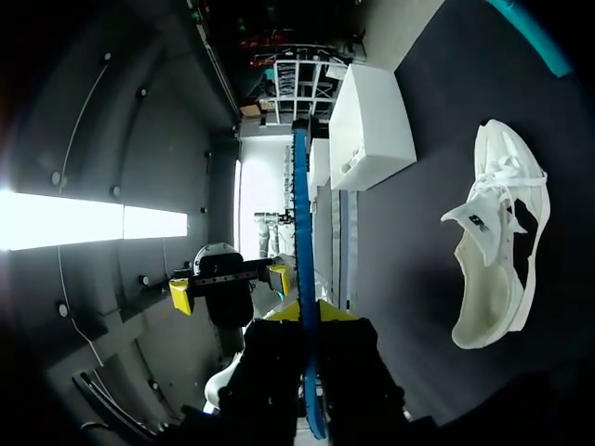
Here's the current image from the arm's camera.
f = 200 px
(1) Need to know if the point at column 453, row 300 is further from the camera than the white box seen at column 372, row 125.
Solution: Nope
(2) I need to know which is nearer the camera, the point at column 356, row 277 or the point at column 212, row 112. Answer in a sentence.
Solution: Comparing the point at column 356, row 277 with the point at column 212, row 112, the nearer to the camera is the point at column 356, row 277.
(3) What distance separates the point at column 191, row 167 from the camera? Answer in a sentence.
Solution: In this image, the depth of the point at column 191, row 167 is roughly 3614 mm.
(4) does the point at column 465, row 326 sit further than 300 mm away from the lens
Solution: Nope
(5) quick check: the point at column 321, row 173 or the point at column 305, row 90 closer to cam? Answer in a sentence.
Solution: Checking the point at column 321, row 173 against the point at column 305, row 90, the one with less depth is the point at column 321, row 173.
(6) Q: distance between the white box seen at column 372, row 125 and the point at column 356, row 277? Answer in a sentence.
Solution: As the crow flies, the white box seen at column 372, row 125 to the point at column 356, row 277 is 693 mm.
